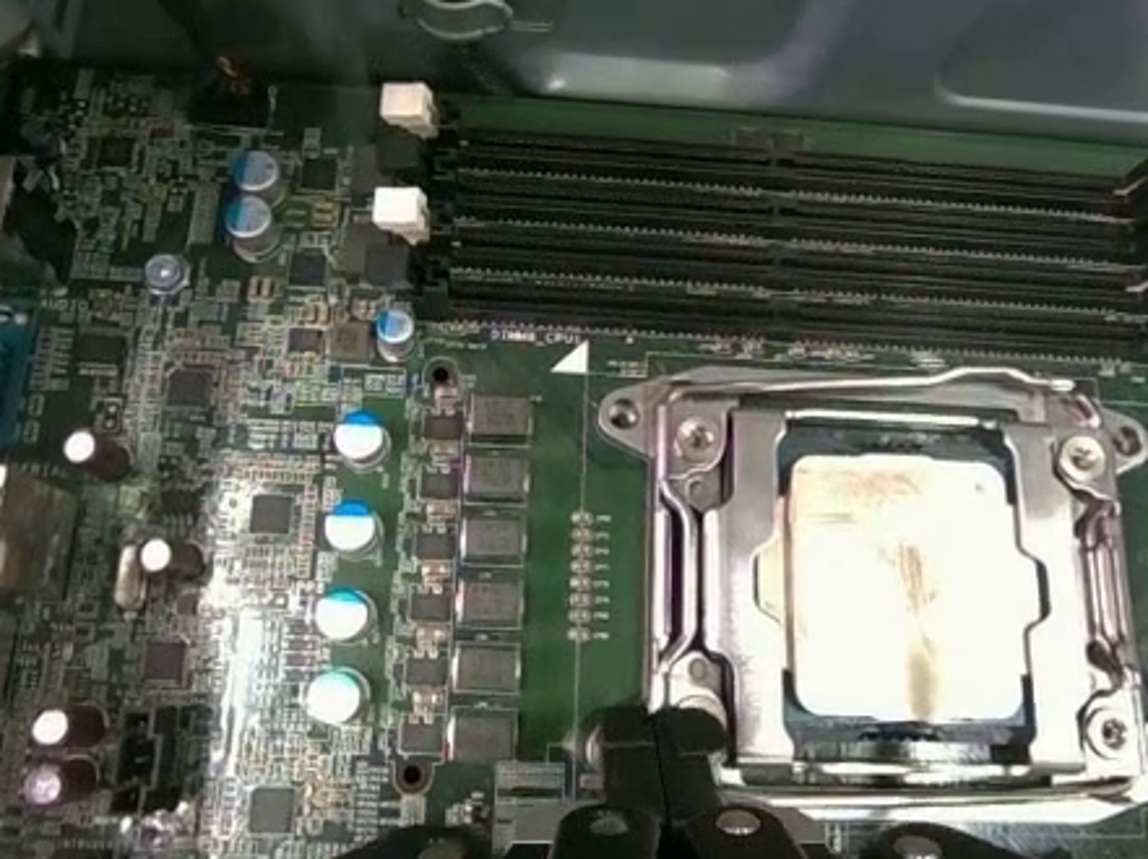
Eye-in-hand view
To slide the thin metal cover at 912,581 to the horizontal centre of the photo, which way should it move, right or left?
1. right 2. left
2.
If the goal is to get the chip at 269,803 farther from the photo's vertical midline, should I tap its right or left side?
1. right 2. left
1.
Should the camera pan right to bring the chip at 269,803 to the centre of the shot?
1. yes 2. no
2.
